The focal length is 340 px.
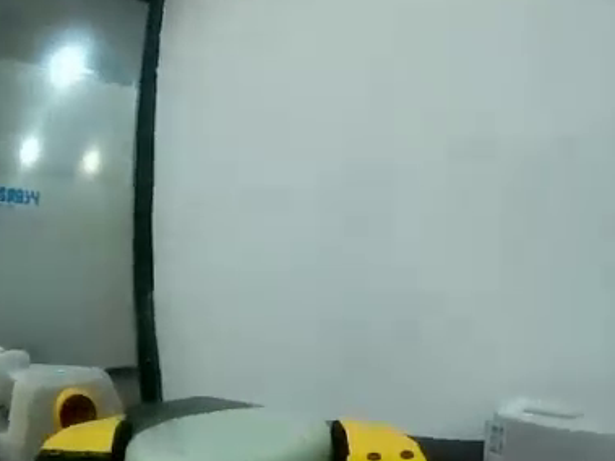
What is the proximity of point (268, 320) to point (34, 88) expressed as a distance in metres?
0.936

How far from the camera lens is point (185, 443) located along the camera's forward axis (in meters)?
0.076

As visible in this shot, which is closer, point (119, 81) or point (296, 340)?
point (296, 340)

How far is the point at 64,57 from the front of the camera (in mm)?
796

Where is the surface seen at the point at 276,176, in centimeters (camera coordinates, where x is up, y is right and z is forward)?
(10.6, -5.8, 66.1)

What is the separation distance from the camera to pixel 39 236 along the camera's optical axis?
2.260 feet

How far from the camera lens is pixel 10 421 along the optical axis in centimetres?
9.9

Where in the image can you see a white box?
(567, 447)

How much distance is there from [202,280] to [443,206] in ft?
1.829

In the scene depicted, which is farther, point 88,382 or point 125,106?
point 125,106

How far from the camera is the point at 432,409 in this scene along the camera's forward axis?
42.5cm

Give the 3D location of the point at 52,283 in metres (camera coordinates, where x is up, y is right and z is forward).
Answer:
(-0.126, -0.646, 0.696)

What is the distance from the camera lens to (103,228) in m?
0.843

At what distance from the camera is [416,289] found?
47.5 cm

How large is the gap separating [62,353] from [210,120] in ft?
2.370

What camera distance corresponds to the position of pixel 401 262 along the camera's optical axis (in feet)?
1.619

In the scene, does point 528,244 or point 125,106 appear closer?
point 528,244

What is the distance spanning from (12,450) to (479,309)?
493 mm
